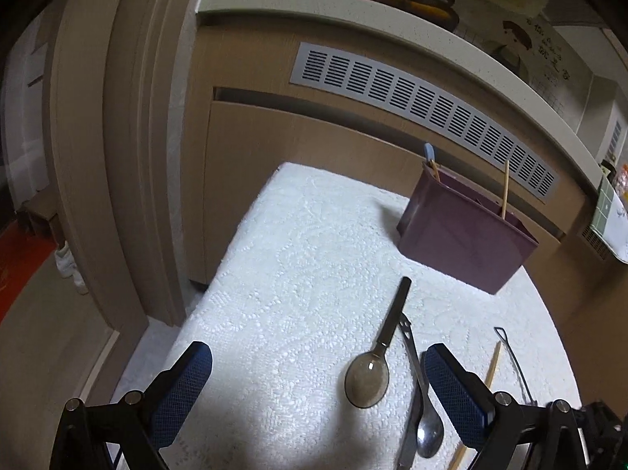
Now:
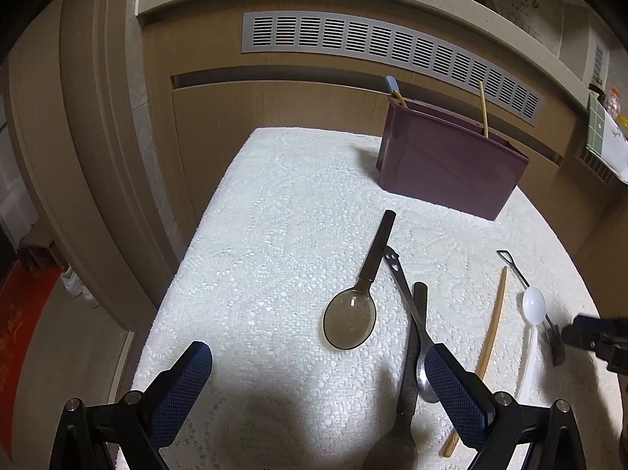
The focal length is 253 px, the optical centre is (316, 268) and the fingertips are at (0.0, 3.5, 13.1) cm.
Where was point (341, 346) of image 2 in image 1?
[356, 403]
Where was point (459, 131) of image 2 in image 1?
[481, 211]
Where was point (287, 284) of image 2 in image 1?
[311, 339]
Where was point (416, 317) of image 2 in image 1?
[421, 383]
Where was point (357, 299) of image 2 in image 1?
[374, 362]
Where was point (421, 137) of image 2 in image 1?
[448, 213]
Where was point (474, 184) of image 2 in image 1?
[485, 261]
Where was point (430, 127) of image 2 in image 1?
[456, 202]
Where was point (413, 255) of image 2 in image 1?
[423, 324]
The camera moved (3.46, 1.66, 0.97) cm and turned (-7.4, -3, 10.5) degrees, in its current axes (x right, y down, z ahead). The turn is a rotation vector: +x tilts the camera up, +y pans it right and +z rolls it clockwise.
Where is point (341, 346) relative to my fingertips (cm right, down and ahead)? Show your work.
Match in image 1: (356, 403)
Lens distortion: too large to triangulate
Depth ≈ 14.1 cm
Right of the camera ≈ 1.5 cm
Down from the camera ≈ 4.5 cm
Offset = (right, down, depth) - fingertips = (1.5, 4.5, 14.1) - (0.0, 3.5, 13.1) = (1.5, 1.0, 1.0) cm
Would closing now pinch that exact spot? maybe
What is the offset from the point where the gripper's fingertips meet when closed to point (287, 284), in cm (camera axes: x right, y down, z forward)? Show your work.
Match in image 1: (311, 339)
Lens distortion: small
With the camera's turn undone = (311, 339) rotated by (7.4, 3, -10.5) degrees = (334, 304)
Shift in x = 334 - 287 = 47 px
Pixels from centre = 334 - 316 = 18 px
Depth = (focal length · move right - pixels from centre · move ahead) / shift = (253 · 3.46 - 18 · 0.97) / 47 = (875.38 - 17.46) / 47 = 857.92 / 47 = 18.3 cm
Right of the camera = (x - centre x) · depth / focal length = (287 - 316) · 18.3 / 253 = -2.1 cm
Down from the camera = (y - centre y) · depth / focal length = (284 - 268) · 18.3 / 253 = 1.2 cm
Offset = (right, down, depth) - fingertips = (-2.1, 1.2, 18.3) - (0.0, 3.5, 13.1) = (-2.1, -2.3, 5.2) cm
Would closing now pinch that exact spot? no
